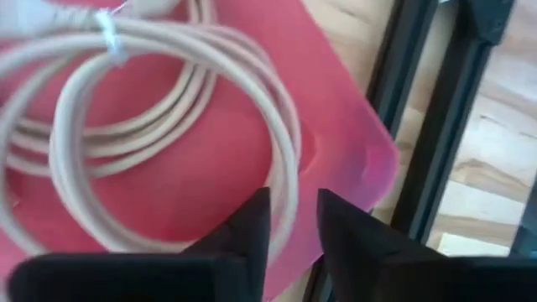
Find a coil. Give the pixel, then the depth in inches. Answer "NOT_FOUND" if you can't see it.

column 160, row 93, 6.0 inches

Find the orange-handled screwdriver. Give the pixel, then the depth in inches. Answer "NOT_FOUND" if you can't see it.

NOT_FOUND

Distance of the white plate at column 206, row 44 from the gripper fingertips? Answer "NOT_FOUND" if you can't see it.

NOT_FOUND

